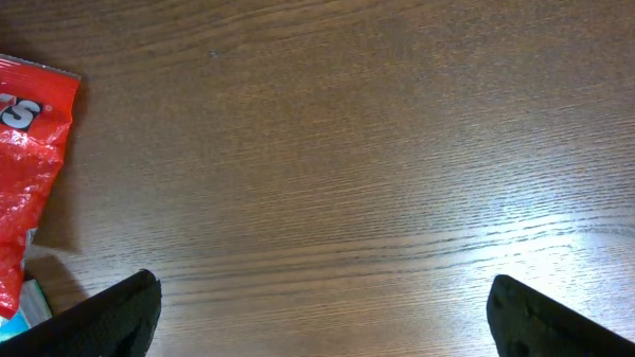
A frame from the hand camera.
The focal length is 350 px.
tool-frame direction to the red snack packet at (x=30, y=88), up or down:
Up
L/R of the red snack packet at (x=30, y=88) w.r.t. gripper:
Left
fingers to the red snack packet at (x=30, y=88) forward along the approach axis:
13.0 cm
